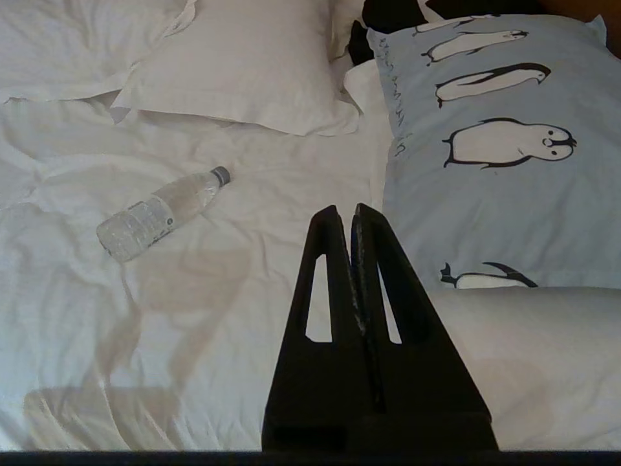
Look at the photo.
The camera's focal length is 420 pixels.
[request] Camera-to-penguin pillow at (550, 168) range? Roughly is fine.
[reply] approx. 15 inches
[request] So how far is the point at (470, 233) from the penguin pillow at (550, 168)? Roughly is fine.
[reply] approx. 4 inches
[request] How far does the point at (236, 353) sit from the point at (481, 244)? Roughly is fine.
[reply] approx. 12 inches
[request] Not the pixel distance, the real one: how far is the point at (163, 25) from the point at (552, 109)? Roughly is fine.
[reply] approx. 31 inches
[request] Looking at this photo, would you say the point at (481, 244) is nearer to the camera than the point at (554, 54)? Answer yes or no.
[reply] yes
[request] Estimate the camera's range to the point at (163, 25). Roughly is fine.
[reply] approx. 35 inches
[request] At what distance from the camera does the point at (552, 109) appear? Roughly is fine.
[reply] approx. 16 inches
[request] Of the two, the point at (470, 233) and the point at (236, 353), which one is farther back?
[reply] the point at (236, 353)
